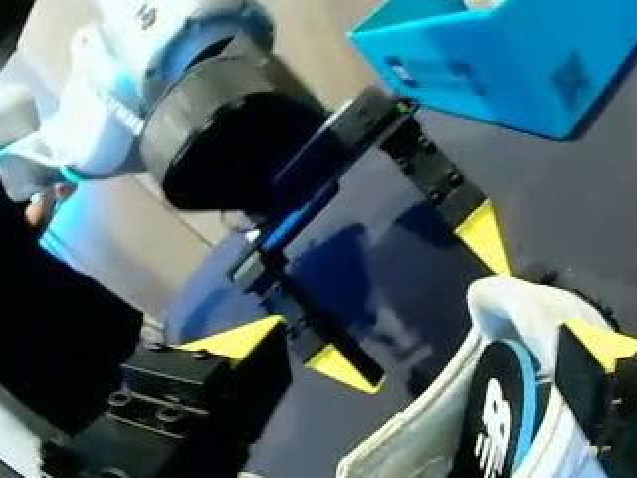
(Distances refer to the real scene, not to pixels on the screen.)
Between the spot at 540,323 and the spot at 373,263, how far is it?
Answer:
30.9 cm.
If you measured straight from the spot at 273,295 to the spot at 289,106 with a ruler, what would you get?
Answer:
10.4 cm.
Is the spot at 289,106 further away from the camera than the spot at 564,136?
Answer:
Nope.
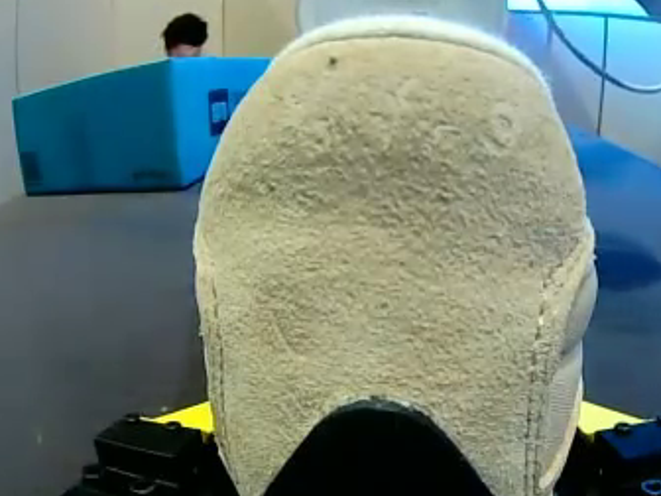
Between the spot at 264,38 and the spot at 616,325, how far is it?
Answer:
274.2 cm.
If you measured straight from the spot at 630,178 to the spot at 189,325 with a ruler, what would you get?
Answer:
51.9 cm.
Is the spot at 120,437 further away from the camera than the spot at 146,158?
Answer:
Nope.
